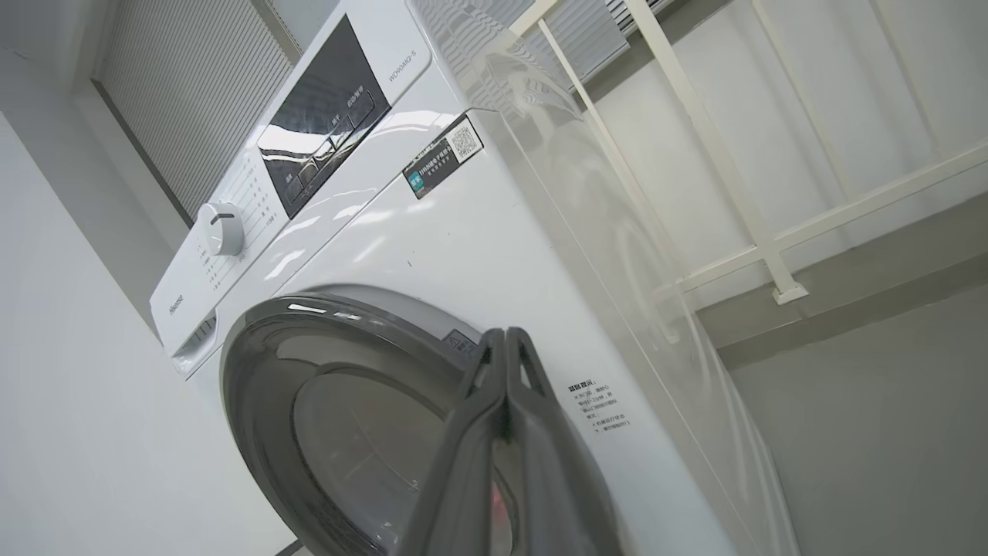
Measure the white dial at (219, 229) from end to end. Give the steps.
Actual size ≈ 5.9 cm
Endpoints: (218, 201), (220, 255)
Size in pixels = √((220 - 218)² + (255 - 201)²) = 54 px
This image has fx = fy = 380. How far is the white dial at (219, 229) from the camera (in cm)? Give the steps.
Depth = focal length · actual size / size in pixels = 380 · 5.9 / 54 = 41.5 cm
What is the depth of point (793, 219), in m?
1.018
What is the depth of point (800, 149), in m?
0.953
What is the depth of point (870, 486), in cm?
56.4
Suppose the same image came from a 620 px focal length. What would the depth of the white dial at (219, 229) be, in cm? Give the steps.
Depth = focal length · actual size / size in pixels = 620 · 5.9 / 54 = 67.7 cm
